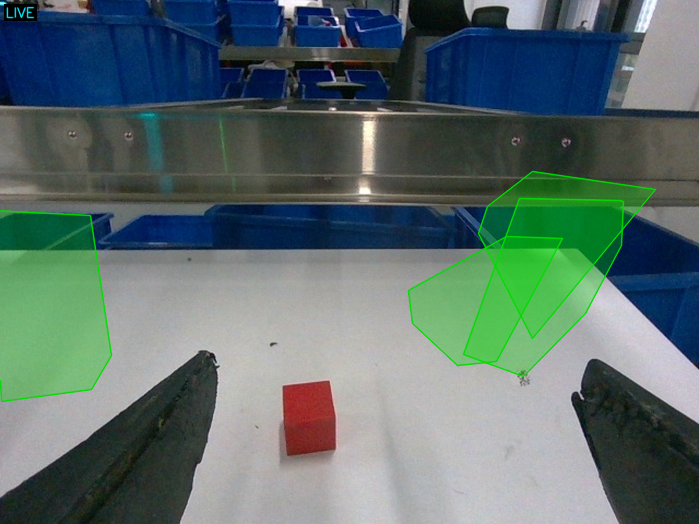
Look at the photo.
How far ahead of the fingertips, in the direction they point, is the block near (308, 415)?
12.8 cm

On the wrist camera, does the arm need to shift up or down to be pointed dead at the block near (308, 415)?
down

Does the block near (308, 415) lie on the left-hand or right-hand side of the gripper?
left

